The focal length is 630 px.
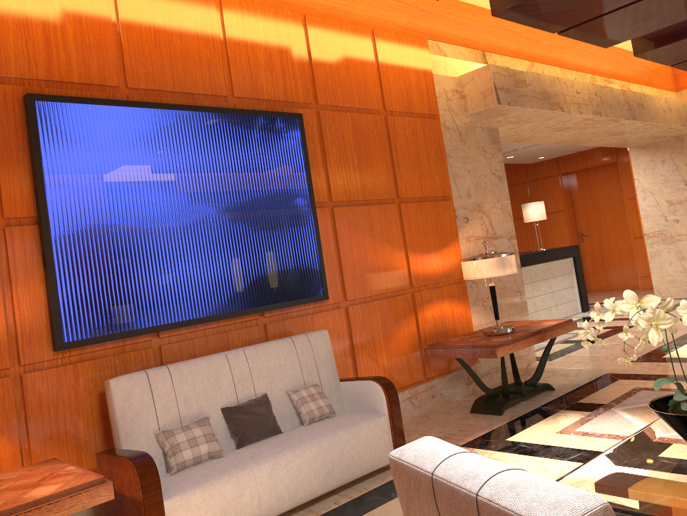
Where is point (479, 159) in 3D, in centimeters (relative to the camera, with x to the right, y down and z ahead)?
(143, -103, 656)

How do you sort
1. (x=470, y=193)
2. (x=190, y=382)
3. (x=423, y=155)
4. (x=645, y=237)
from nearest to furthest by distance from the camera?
1. (x=190, y=382)
2. (x=423, y=155)
3. (x=470, y=193)
4. (x=645, y=237)

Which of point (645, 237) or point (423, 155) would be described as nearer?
point (423, 155)

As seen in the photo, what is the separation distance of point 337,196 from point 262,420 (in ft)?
6.44

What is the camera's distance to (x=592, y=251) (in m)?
13.8

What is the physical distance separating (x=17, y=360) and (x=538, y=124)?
6.31 meters

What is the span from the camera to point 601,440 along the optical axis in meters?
4.16

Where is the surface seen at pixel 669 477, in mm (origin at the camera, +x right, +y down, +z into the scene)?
(1107, 742, 2180)

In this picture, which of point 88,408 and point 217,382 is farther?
point 217,382

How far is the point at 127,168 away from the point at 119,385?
51.3 inches

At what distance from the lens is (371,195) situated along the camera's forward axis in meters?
5.36

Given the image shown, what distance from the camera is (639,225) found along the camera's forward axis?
12664 millimetres

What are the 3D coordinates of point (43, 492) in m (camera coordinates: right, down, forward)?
(-1.26, 0.98, 2.72)

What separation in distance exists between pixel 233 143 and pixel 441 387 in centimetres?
289

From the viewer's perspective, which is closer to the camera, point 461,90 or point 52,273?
point 52,273

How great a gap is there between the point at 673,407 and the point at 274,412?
2.40 metres

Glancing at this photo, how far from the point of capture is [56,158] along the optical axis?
3599 mm

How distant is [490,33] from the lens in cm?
695

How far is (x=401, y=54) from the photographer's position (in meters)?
5.83

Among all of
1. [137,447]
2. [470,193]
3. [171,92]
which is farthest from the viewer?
[470,193]

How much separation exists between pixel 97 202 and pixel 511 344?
126 inches

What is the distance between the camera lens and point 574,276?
10.7 metres

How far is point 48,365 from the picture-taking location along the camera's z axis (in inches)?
139
